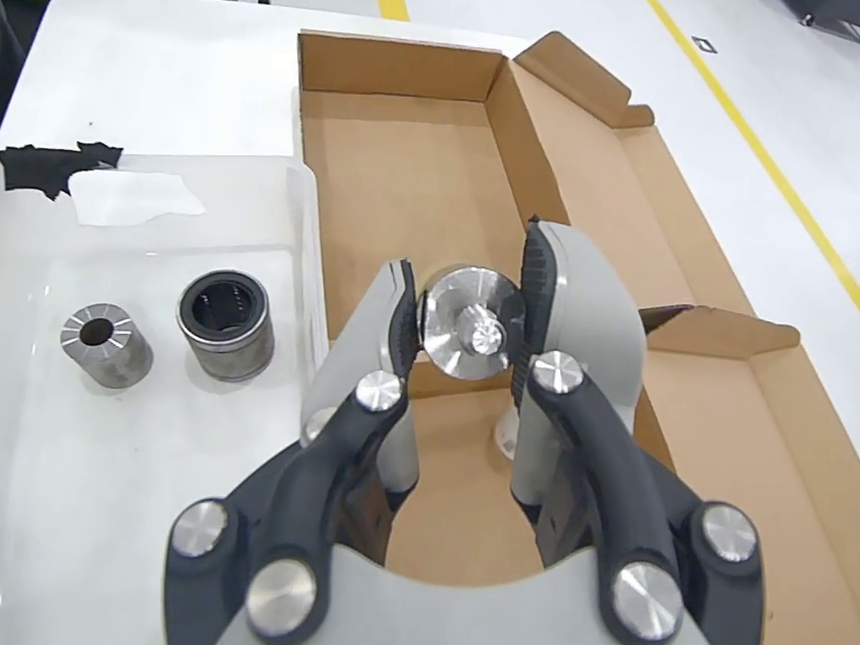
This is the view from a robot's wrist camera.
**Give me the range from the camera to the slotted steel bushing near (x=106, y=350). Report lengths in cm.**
28.5 cm.

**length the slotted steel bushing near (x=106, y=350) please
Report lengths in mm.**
It measures roughly 59 mm.

